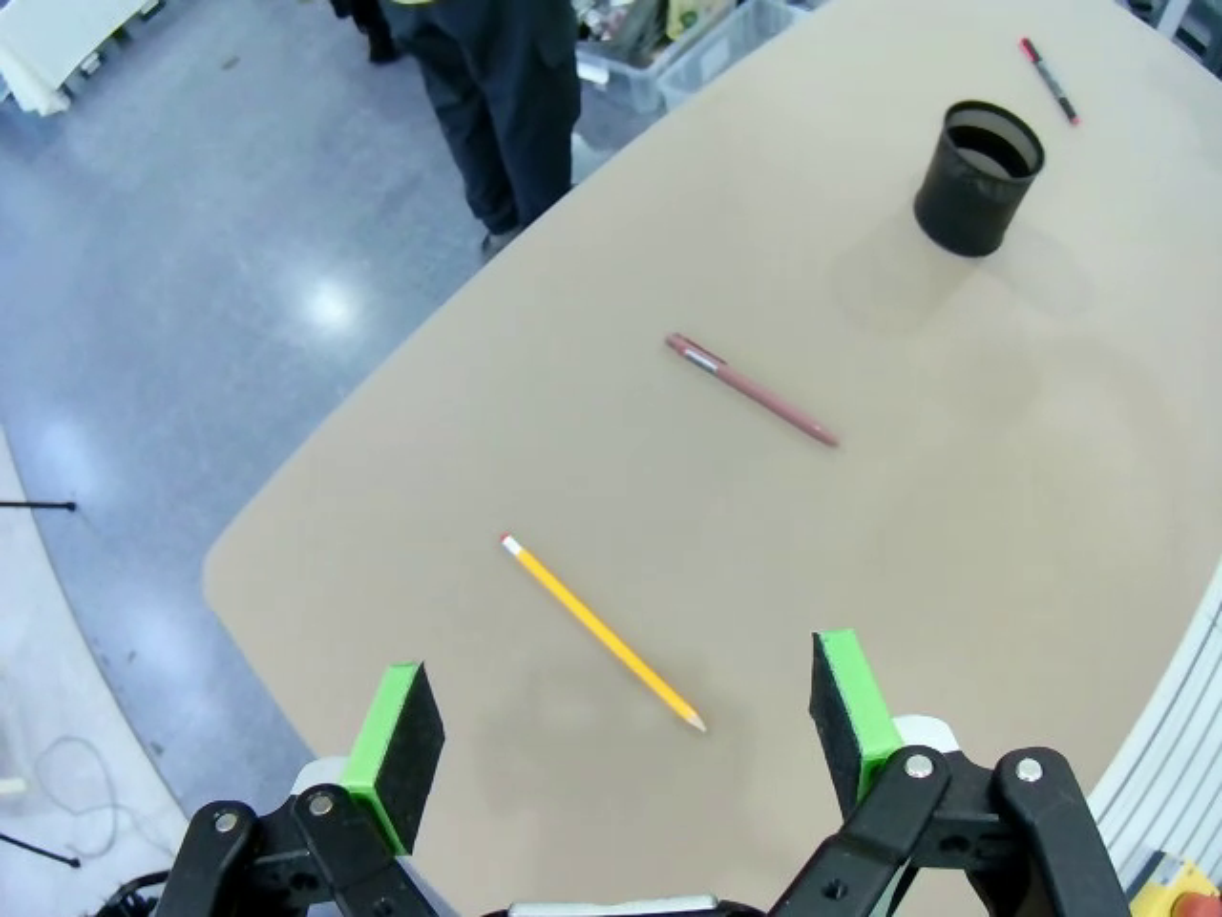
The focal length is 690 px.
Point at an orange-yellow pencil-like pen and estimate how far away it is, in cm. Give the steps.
Pixel: (604, 633)
Opposite edges: (502, 536), (704, 730)
Apparent size = √((704 - 502)² + (730 - 536)²) = 280 px
Actual size ≈ 18.2 cm
Distance = focal length × actual size / apparent size = 690 × 18.2 / 280 = 44.9 cm
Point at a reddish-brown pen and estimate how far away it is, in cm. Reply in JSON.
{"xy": [751, 390], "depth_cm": 47.3}
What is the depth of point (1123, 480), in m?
0.43
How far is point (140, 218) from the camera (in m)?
1.91
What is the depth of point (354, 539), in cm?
47.4
